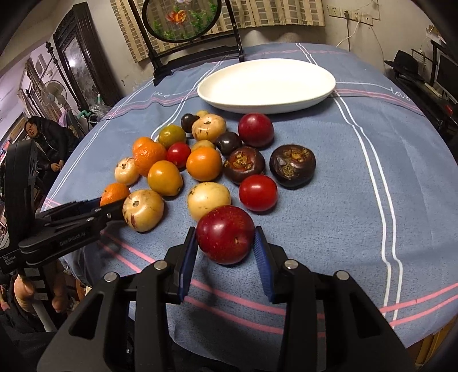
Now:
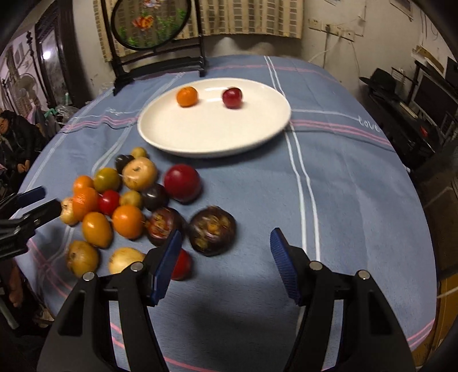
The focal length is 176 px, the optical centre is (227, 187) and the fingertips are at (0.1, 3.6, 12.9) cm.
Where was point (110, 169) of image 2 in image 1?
[176, 126]
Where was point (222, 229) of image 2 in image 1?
[305, 158]
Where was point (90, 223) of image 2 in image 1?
[159, 171]
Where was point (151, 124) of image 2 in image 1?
[211, 90]
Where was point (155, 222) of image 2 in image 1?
[236, 159]
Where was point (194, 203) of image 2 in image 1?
[267, 148]
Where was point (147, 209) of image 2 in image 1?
[222, 154]
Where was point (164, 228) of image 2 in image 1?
[247, 163]
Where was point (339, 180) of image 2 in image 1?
[386, 132]
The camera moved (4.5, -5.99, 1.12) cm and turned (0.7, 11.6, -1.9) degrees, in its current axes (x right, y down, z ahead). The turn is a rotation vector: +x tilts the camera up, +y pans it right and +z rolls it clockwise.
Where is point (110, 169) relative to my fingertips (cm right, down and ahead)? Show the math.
In image 1: (176, 126)
Lens distortion: noticeable, but triangulation still works here
With the camera's turn undone = (176, 126) rotated by (-0.7, -11.6, 1.9) degrees = (137, 121)
Disparity in y = 121 - 169 = -48 px
Pixels from centre = 121 - 187 = -66 px
Depth = (focal length * move down - pixels from centre * move ahead) / disparity = (176 * (-5.99) - (-66) * 1.12) / (-48) = (-1054.24 - (-73.92)) / (-48) = -980.32 / (-48) = 20.4 cm
Right of the camera: about -16.0 cm
Down from the camera: about -2.4 cm
From the fingertips = (right, down, depth) - fingertips = (-16.0, -2.4, 20.4) - (0.1, 3.6, 12.9) = (-16.1, -6.0, 7.5) cm
Would the fingertips close on that exact spot? no
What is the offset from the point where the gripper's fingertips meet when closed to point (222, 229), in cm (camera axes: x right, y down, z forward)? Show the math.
In image 1: (305, 158)
Lens distortion: small
With the camera's turn undone = (305, 158) rotated by (-0.7, -11.6, 1.9) degrees = (266, 164)
Disparity in y = 164 - 229 = -65 px
Pixels from centre = 164 - 187 = -23 px
Depth = (focal length * move down - pixels from centre * move ahead) / disparity = (176 * (-5.99) - (-23) * 1.12) / (-65) = (-1054.24 - (-25.76)) / (-65) = -1028.48 / (-65) = 15.8 cm
Right of the camera = (x - centre x) * depth / focal length = (222 - 227) * 15.8 / 176 = -0.4 cm
Down from the camera = (y - centre y) * depth / focal length = (229 - 187) * 15.8 / 176 = 3.8 cm
From the fingertips = (right, down, depth) - fingertips = (-0.4, 3.8, 15.8) - (0.1, 3.6, 12.9) = (-0.5, 0.2, 2.9) cm
Would the fingertips close on that exact spot? no
